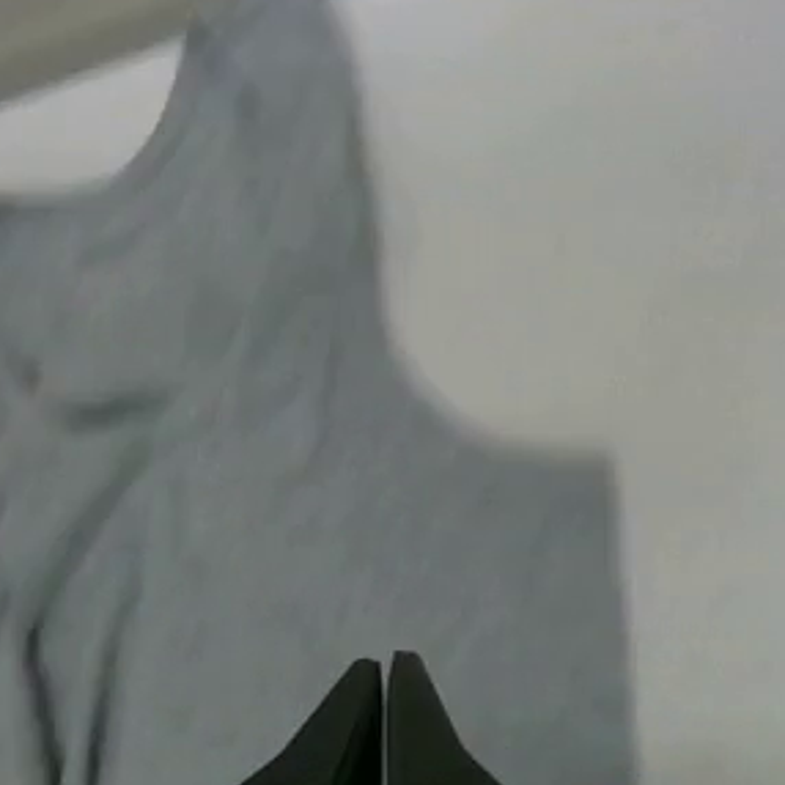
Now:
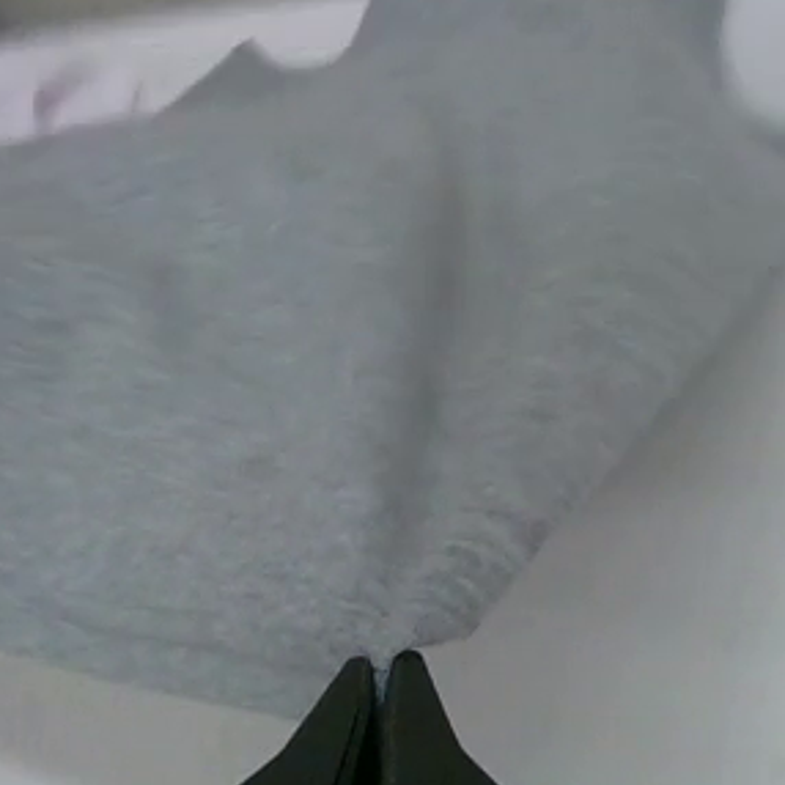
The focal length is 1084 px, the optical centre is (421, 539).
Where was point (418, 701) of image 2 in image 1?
on the gripper
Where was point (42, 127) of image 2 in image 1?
out of view
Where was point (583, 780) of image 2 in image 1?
out of view
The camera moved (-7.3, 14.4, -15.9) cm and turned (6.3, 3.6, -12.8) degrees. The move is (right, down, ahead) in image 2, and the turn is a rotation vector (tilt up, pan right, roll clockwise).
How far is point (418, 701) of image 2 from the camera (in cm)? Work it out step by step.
Match in image 1: it moves with the camera, so can't triangulate
Estimated depth ≈ 12.6 cm
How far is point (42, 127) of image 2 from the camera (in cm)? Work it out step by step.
Match in image 1: out of view, so can't triangulate
Estimated depth ≈ 65.7 cm
